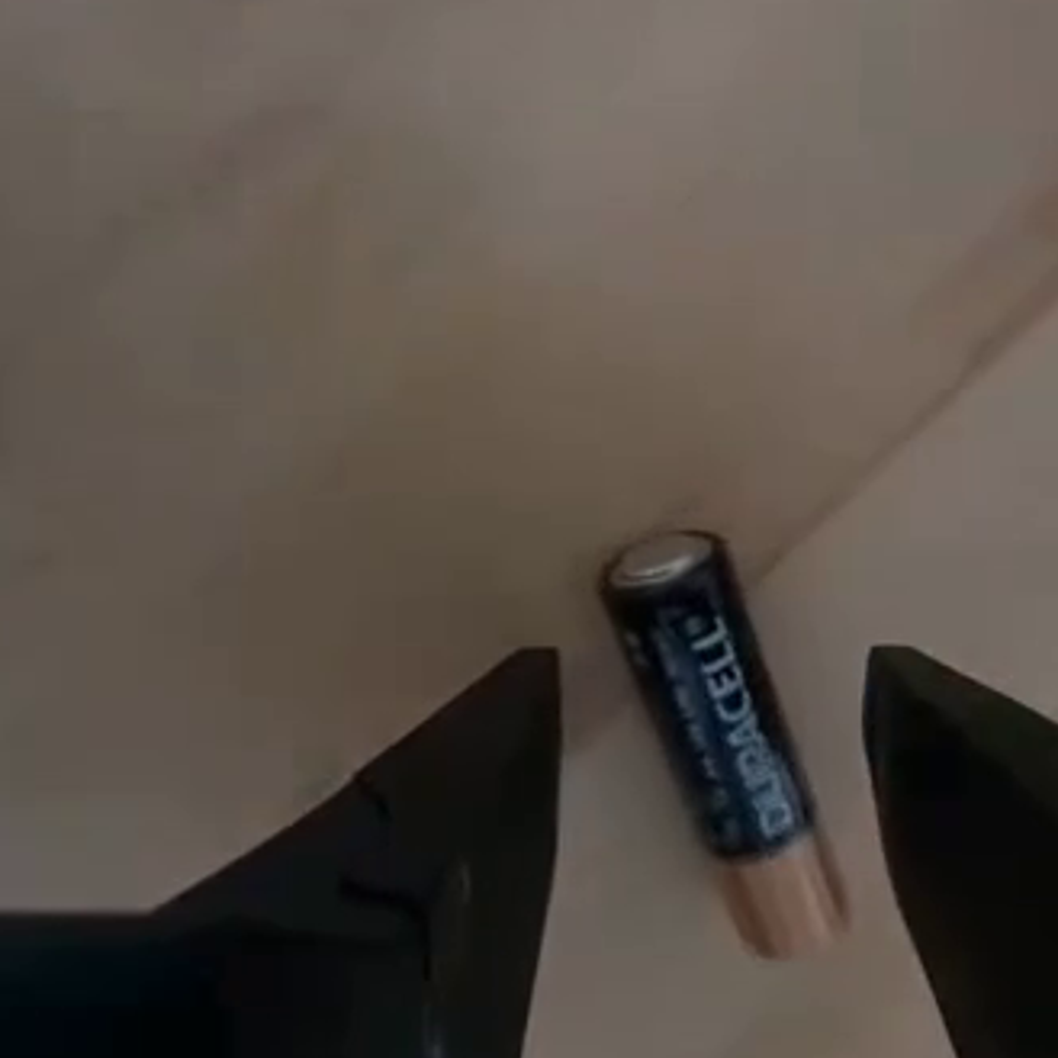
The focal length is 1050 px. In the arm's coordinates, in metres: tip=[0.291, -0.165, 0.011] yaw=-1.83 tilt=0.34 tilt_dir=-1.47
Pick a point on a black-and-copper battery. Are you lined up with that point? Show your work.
Black-and-copper battery: at (670, 580)
Going straight down, the gripper lands at: (704, 695)
Gap right in the picture ≈ -0.003 m
Gap up in the picture ≈ 0.012 m
Picture right, in the arm's axes = (cos(yaw), sin(yaw)) = (cos(-1.83), sin(-1.83)) = (-0.256, -0.967)
Picture up, in the arm's axes = (-sin(yaw), cos(yaw)) = (0.967, -0.256)
Move = gap right × picture right + gap up × picture up = -0.003 × (-0.256, -0.967) + 0.012 × (0.967, -0.256) = (0.012, 0.000) m
Target = tip + move = (0.291, -0.165) + (0.012, 0.000) = (0.303, -0.165) m
Length of the move = √(0.012² + 0.000²) = 0.012 m
Lined up (within 0.02 m)? 0.012 < 0.02, so yes
